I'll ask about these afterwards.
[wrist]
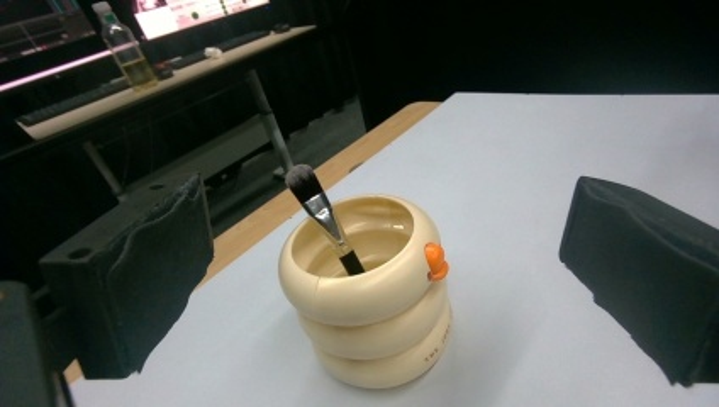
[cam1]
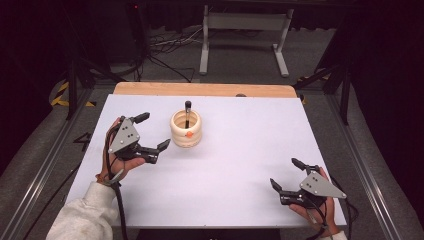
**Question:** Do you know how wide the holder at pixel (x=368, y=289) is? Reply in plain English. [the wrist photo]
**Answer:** It's about 3.9 in across.

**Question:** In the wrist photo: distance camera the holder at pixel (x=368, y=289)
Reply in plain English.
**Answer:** It's about 7.7 in away.

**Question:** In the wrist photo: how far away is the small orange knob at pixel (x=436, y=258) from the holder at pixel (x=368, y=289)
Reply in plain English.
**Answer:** My estimate is 1.7 in.

